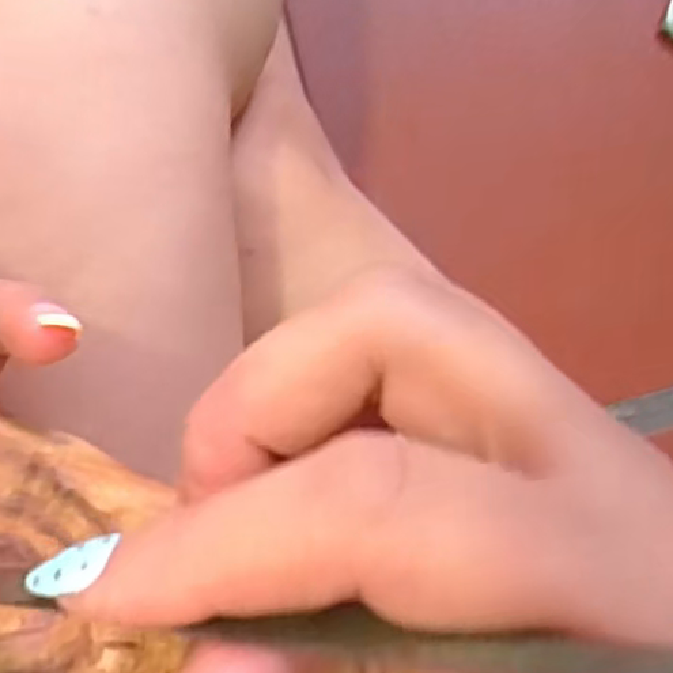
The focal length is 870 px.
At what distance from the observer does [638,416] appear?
43.4 cm

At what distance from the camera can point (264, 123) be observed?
1.029 feet

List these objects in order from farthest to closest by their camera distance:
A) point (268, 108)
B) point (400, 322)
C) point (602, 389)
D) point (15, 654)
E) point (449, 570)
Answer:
point (602, 389) → point (268, 108) → point (15, 654) → point (400, 322) → point (449, 570)

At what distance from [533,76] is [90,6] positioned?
0.933 ft

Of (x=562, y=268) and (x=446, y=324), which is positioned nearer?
(x=446, y=324)

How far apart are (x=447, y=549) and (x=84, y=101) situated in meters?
0.156

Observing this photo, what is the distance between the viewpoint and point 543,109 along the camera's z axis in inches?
17.64

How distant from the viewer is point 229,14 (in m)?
0.266

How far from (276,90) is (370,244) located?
69 mm

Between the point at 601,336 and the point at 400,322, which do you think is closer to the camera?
the point at 400,322

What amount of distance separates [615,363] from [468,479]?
36.4 cm

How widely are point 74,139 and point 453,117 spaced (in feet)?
0.906

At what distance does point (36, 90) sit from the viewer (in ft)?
0.664

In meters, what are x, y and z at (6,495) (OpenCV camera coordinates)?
(-0.055, 0.027, 0.149)

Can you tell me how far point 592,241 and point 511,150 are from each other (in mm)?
62

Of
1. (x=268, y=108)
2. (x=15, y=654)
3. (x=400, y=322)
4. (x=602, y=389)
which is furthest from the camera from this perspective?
(x=602, y=389)

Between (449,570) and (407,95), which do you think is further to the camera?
(407,95)

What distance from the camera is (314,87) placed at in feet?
1.427

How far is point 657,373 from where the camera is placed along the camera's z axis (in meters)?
0.445

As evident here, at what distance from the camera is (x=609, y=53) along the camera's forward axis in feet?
1.485

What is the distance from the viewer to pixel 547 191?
1.454 ft

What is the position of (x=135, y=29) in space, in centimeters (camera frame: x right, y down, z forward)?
(-5.1, -7.9, 22.9)

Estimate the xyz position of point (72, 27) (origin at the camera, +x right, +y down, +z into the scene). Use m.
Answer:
(-0.063, -0.074, 0.216)
